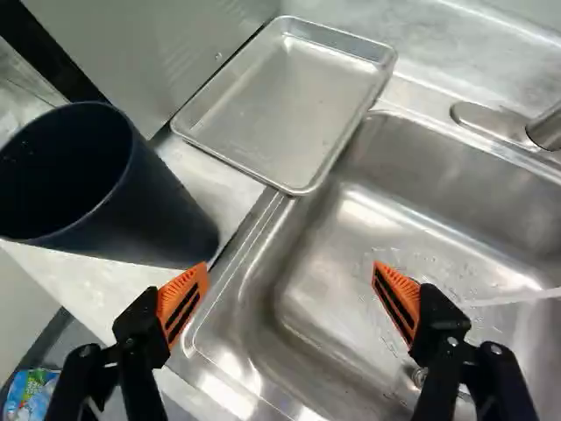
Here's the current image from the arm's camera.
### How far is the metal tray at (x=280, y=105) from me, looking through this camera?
33.3 cm

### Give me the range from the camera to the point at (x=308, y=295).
43.3 cm

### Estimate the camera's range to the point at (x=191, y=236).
20.3 cm

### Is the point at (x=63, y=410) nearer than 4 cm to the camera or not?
No

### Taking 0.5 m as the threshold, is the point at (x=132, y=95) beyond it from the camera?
No

